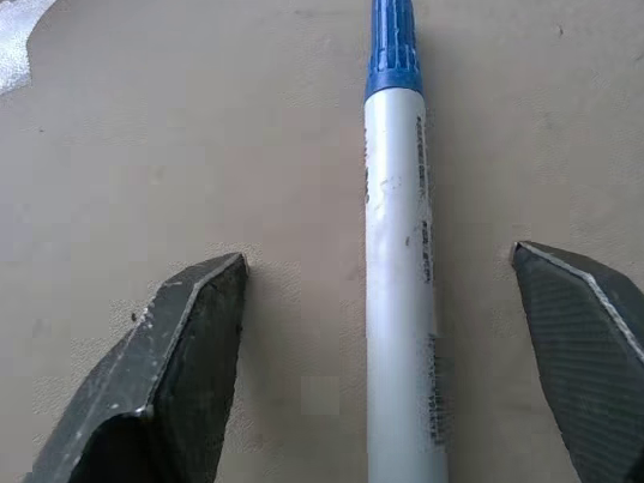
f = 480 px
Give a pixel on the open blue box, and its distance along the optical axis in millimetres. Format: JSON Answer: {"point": null, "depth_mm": null}
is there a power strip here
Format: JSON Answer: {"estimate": false}
